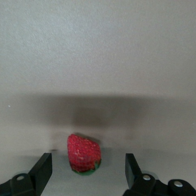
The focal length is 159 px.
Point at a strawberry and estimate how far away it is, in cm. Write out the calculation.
Location: (84, 153)
Edge pixels: (67, 153), (100, 153)
Apparent size = 100 - 67 = 33 px
Real size ≈ 3.0 cm
Depth = focal length × real size / apparent size = 159 × 3.0 / 33 = 14.5 cm
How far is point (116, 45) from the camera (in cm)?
14.6
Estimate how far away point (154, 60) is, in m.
0.15
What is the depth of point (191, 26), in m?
0.15
